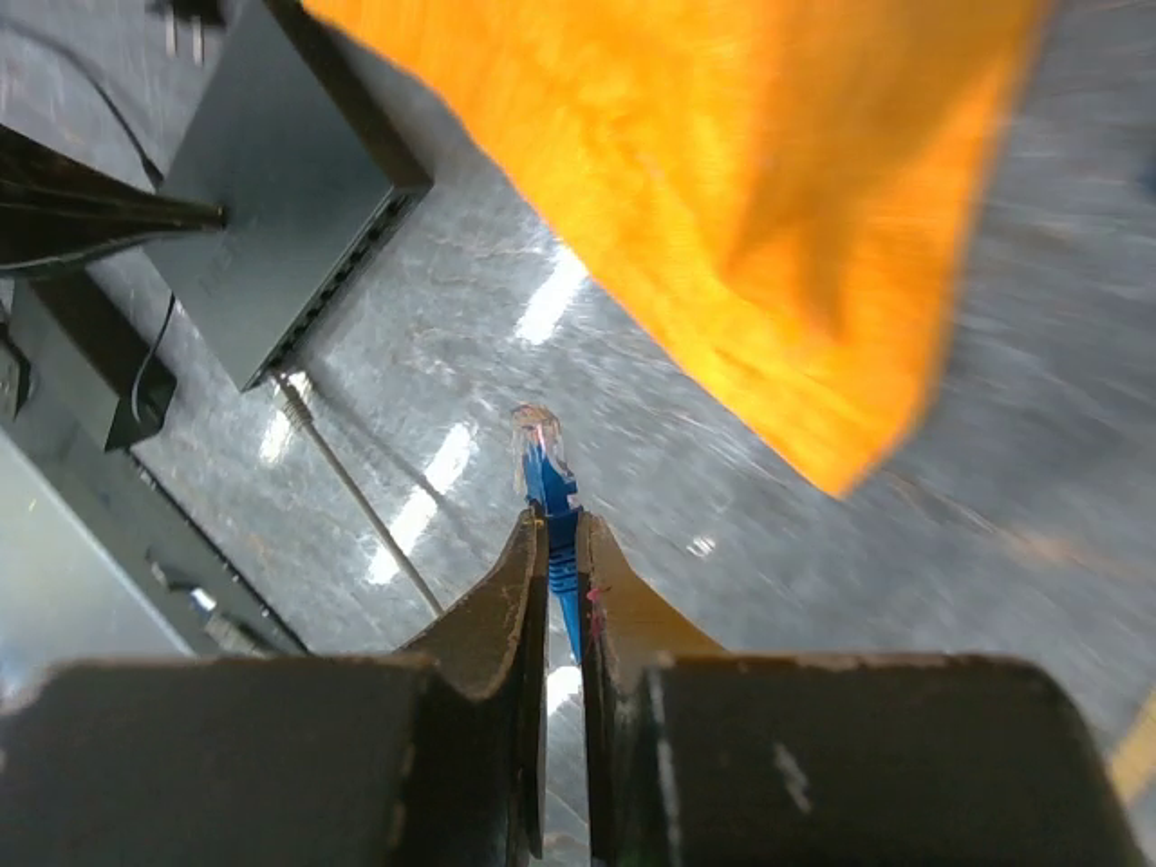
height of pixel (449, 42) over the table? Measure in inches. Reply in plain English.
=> Relative to the table, the height of pixel (449, 42) is 0.7 inches.
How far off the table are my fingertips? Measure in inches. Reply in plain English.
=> The fingertips are 5.3 inches off the table.
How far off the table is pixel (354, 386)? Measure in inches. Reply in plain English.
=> Relative to the table, the height of pixel (354, 386) is 0.0 inches.
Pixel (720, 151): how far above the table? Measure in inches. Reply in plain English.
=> Measured up from the table, pixel (720, 151) is at 2.8 inches.
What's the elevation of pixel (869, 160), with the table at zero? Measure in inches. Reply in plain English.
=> Pixel (869, 160) is 0.8 inches above the table.
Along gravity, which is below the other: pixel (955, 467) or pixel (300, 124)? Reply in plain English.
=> The one that's lower is pixel (955, 467).
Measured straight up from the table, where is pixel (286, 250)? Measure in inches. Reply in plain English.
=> Relative to the table, the height of pixel (286, 250) is 1.0 inches.
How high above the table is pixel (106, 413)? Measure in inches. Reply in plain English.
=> Pixel (106, 413) is 1.4 inches above the table.
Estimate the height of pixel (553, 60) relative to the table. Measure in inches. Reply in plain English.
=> Pixel (553, 60) is 0.9 inches above the table.
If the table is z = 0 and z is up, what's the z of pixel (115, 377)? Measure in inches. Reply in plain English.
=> Relative to the table, the height of pixel (115, 377) is 1.1 inches.
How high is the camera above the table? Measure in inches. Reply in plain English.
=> The camera is 9.8 inches above the table.
